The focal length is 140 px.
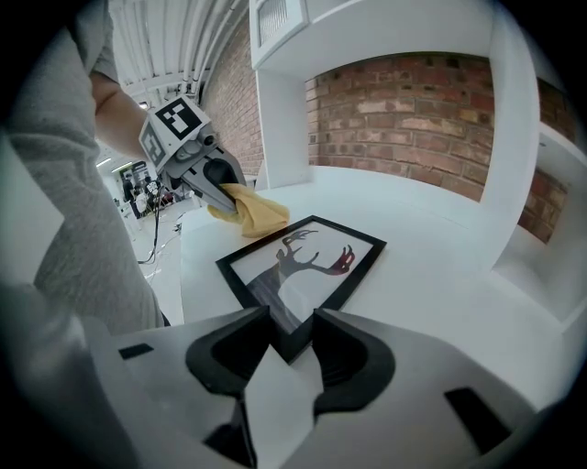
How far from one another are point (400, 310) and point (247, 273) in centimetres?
17.9

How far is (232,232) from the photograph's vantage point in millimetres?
266

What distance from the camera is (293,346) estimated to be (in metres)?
0.095

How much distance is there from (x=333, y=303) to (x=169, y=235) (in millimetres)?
2877

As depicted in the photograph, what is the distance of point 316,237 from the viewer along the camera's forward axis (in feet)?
0.735

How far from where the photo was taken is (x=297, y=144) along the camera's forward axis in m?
0.572

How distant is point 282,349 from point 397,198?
0.515m

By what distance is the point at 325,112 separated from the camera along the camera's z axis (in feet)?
1.711

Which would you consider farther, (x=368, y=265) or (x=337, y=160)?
(x=337, y=160)

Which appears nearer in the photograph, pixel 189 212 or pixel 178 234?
pixel 189 212

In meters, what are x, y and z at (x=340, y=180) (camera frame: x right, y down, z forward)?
(0.201, -0.242, 0.544)

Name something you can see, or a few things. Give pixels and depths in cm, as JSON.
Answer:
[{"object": "cloth", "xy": [251, 211], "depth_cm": 20.9}]

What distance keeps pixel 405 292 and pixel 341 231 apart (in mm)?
139

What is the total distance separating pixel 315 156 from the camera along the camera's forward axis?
0.694 meters

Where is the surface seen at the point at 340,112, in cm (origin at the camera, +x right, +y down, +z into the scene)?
(21.0, -55.7, 47.1)

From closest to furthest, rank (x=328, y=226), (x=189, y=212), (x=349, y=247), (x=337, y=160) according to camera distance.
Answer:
(x=349, y=247)
(x=328, y=226)
(x=189, y=212)
(x=337, y=160)

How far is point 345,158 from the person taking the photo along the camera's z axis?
1.857 feet

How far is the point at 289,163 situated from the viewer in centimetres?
59.3
